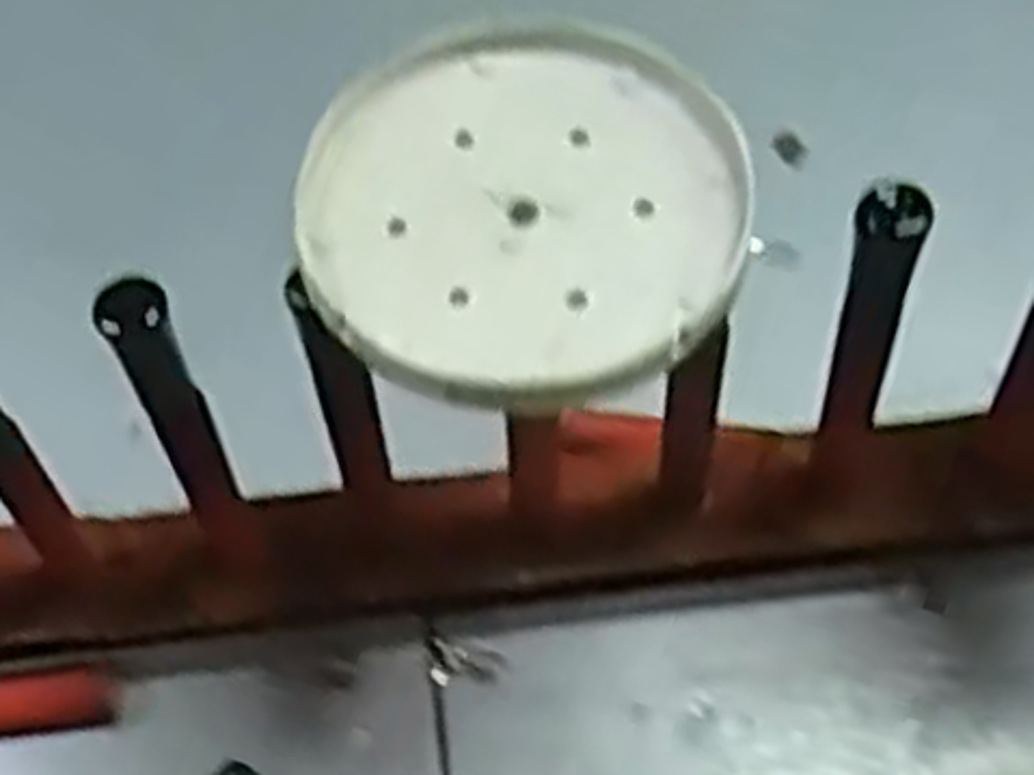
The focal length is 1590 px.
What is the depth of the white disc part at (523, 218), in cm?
39.6
